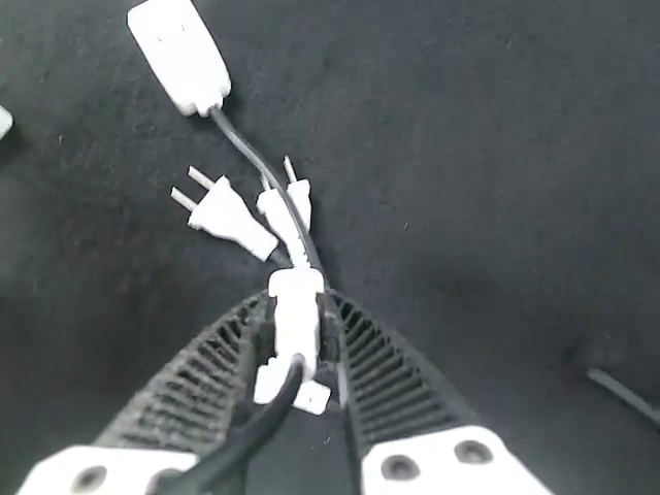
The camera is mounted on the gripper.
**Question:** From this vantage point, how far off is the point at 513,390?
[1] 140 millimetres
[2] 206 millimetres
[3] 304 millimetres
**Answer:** 2

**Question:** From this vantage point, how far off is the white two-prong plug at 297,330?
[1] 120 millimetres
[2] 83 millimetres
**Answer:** 1

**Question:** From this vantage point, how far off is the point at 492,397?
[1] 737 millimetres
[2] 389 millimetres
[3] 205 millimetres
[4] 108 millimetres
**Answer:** 3

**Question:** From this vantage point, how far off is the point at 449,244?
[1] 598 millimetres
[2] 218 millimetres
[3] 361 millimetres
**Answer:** 2

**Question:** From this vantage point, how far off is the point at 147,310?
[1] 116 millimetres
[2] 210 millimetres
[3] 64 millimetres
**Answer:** 2

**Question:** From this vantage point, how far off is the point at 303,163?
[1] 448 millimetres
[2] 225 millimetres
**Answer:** 2

